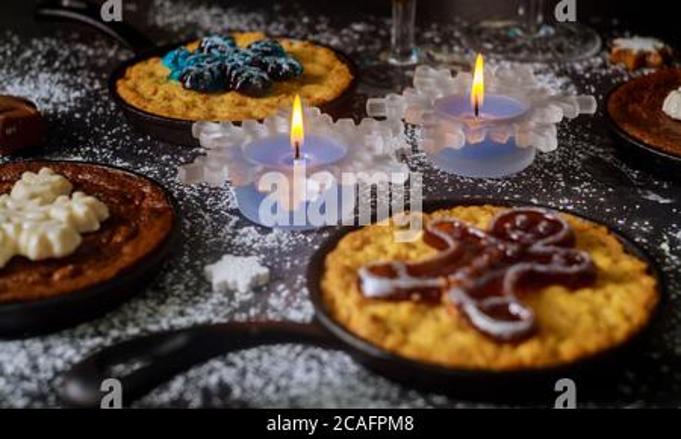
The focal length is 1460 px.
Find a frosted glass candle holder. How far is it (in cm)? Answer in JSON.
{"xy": [491, 129], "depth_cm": 74.0}
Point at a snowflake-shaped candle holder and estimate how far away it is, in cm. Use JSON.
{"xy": [315, 162], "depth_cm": 70.7}
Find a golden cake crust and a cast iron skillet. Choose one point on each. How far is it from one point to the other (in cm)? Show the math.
Golden cake crust: pixel (457, 336), depth ≈ 58.7 cm
Cast iron skillet: pixel (324, 332), depth ≈ 60.7 cm
Difference in the image plane ≈ 5.4 cm
Depth difference = 60.7 - 58.7 = 2.0 cm
Straight-line distance = √(difference in the image plane² + depth difference²) = √(5.4² + 2.0²) = 5.8 cm
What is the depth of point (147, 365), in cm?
60.7
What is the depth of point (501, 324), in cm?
58.3
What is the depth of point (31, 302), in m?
0.62
